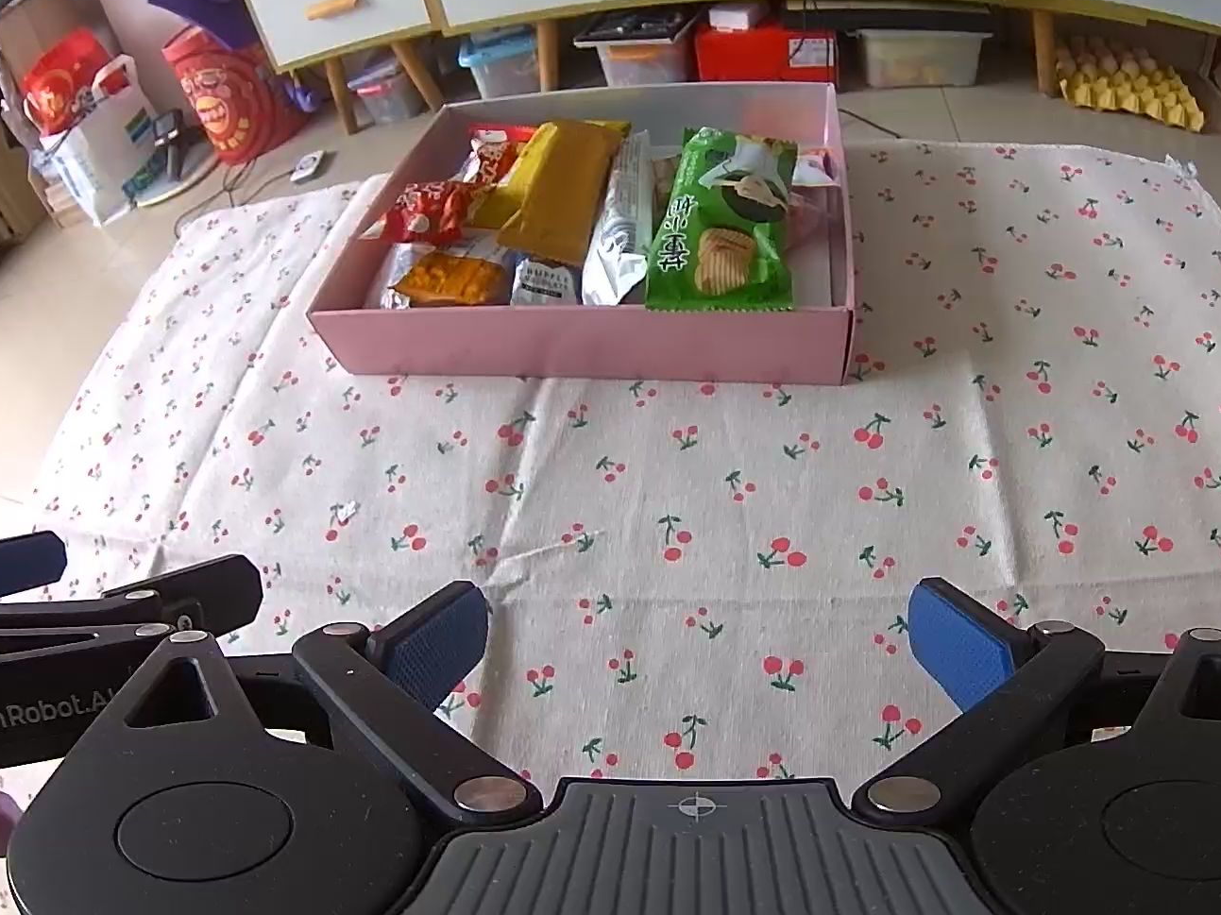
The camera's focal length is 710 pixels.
Query: Relative to the green snack packet, is the cherry-print cloth near (1082,416) on the left or the right in the image?
(A) right (B) left
Result: A
Query: In the camera's frame, what displacement brings the green snack packet near (720,242) to where the pink box near (610,344) is? Give left/right, up/down and forward/back.
(A) 4.6 cm to the right, 3.7 cm up and 2.8 cm forward (B) 4.6 cm to the left, 3.7 cm down and 2.8 cm forward (C) 4.6 cm to the right, 3.7 cm down and 2.8 cm forward (D) 4.6 cm to the left, 3.7 cm up and 2.8 cm forward
Result: B
Query: Is the green snack packet wider than 3 cm across?
(A) No (B) Yes
Result: B
Query: On the screen, which way vertically is the cherry-print cloth near (1082,416) from the green snack packet? Up or down?
(A) down (B) up
Result: A
